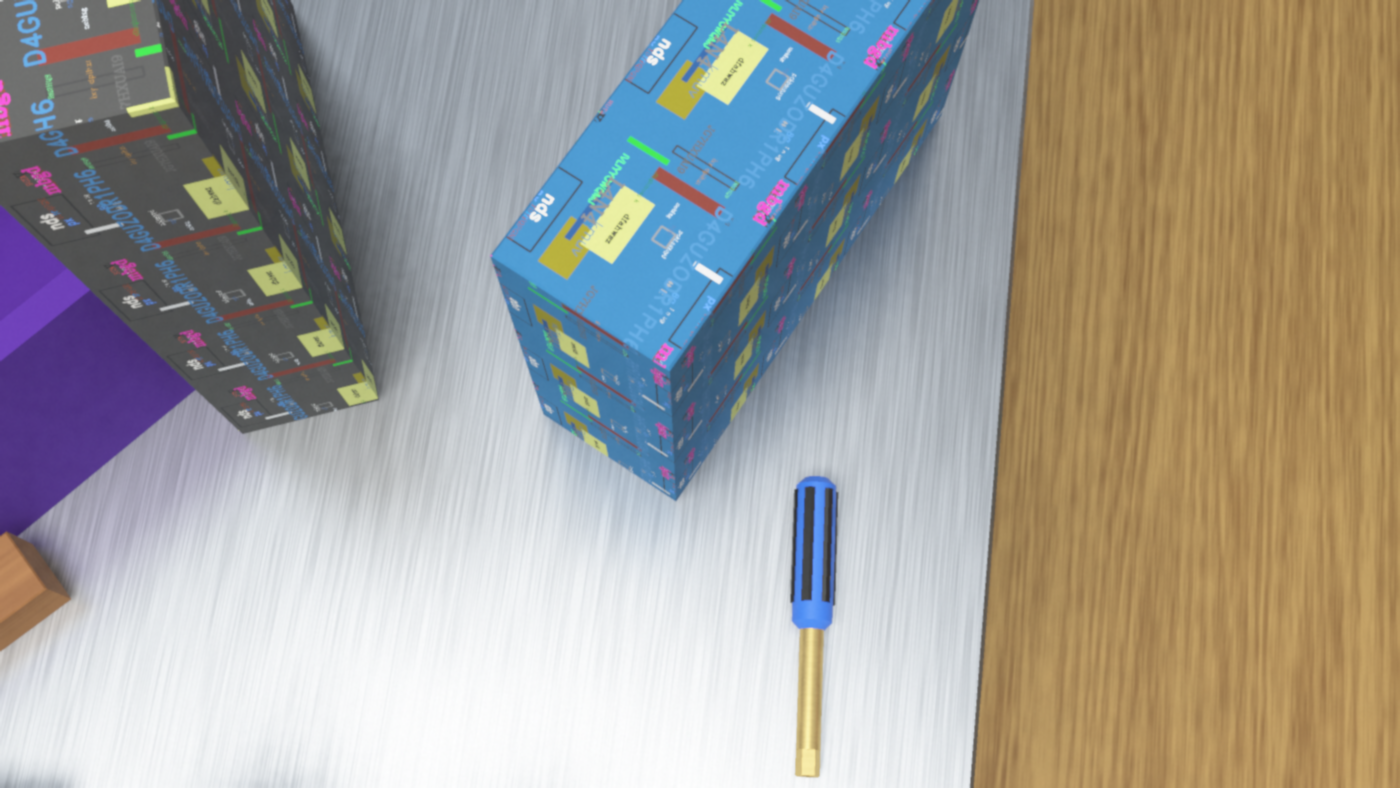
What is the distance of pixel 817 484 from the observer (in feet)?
2.074

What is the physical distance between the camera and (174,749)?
61.9 centimetres

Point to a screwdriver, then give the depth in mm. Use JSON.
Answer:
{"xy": [812, 607], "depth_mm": 619}

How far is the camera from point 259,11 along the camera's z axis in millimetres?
592

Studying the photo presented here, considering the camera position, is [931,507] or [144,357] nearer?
[144,357]

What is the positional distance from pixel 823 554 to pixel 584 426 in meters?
0.104

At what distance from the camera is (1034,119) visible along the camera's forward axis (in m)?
1.645

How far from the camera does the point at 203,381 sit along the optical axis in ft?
1.921

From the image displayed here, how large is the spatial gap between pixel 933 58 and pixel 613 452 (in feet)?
0.632

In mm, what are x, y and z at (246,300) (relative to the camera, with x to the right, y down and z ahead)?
(-147, -30, 526)

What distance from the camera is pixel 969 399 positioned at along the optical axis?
659 millimetres

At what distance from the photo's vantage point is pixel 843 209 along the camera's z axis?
0.596 metres

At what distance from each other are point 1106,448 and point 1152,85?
388 millimetres

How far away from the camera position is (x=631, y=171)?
491 millimetres

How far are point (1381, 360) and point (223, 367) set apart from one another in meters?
1.298

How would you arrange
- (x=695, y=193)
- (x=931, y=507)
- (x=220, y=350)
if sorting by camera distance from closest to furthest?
(x=695, y=193), (x=220, y=350), (x=931, y=507)

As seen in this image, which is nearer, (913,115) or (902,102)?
(902,102)

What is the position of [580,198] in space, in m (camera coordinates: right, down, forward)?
(-0.036, -0.059, 0.488)
